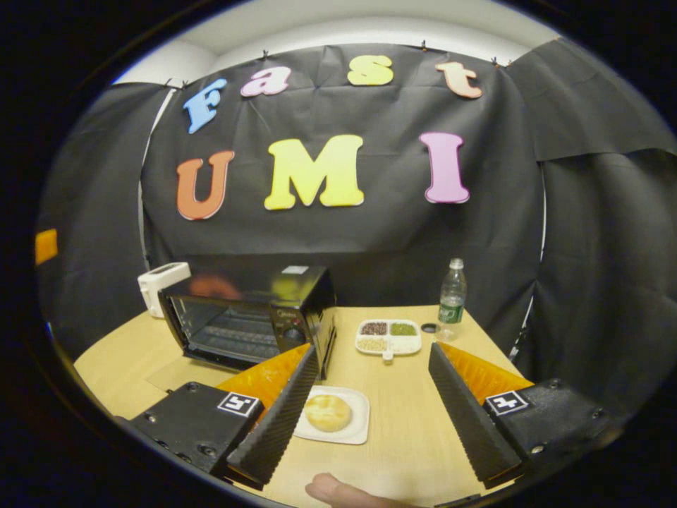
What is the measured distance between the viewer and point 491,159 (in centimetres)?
62.4

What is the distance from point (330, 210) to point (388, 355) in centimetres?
54.2

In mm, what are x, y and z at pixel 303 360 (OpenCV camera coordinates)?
(-23, 72, 121)

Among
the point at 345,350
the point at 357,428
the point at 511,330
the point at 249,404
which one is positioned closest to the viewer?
the point at 249,404

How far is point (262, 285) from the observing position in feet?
1.388

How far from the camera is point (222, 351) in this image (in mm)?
416

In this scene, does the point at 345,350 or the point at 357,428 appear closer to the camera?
the point at 357,428

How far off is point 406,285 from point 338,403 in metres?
0.551

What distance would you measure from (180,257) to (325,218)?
70.2 cm

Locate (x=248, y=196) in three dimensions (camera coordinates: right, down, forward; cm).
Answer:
(-34.5, -24.4, 78.5)

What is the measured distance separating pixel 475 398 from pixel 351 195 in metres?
0.741

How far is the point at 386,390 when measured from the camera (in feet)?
1.113

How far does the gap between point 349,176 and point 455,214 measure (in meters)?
0.396

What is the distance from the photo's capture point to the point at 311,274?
19.20 inches

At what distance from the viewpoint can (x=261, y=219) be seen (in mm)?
790

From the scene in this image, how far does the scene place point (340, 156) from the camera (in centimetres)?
73.1

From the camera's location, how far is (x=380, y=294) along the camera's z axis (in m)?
0.770

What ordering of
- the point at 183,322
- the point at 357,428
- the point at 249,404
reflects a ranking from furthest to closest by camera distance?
the point at 183,322 > the point at 357,428 > the point at 249,404

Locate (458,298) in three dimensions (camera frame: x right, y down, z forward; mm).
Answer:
(260, 110, 437)

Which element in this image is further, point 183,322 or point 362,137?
point 362,137

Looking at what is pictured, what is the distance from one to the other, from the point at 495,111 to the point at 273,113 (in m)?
0.918

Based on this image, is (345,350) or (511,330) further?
(511,330)

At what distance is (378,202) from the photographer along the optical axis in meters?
0.730
